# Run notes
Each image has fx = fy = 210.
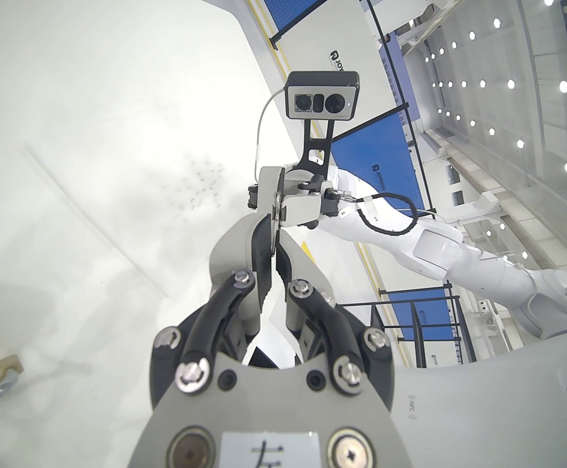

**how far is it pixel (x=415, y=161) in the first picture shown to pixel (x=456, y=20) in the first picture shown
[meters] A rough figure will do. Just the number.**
5.7

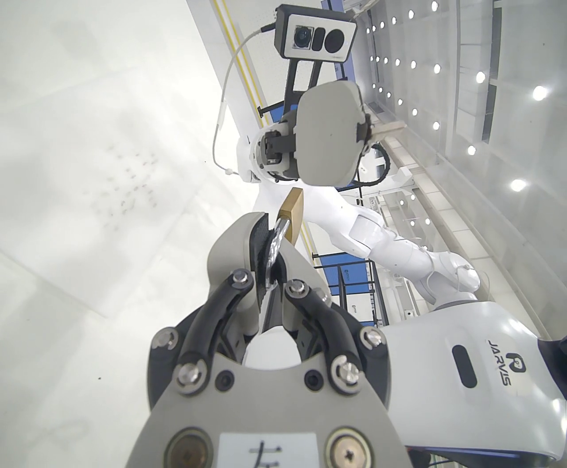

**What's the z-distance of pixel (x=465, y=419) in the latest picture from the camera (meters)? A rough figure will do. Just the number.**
0.3

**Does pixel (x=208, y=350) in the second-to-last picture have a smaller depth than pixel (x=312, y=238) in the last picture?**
Yes

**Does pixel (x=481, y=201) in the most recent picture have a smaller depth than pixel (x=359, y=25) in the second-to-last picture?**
No

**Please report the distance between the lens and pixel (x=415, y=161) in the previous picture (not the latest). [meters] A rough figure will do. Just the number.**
2.8

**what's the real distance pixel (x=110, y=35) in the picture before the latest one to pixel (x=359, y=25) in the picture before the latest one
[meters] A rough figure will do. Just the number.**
3.1

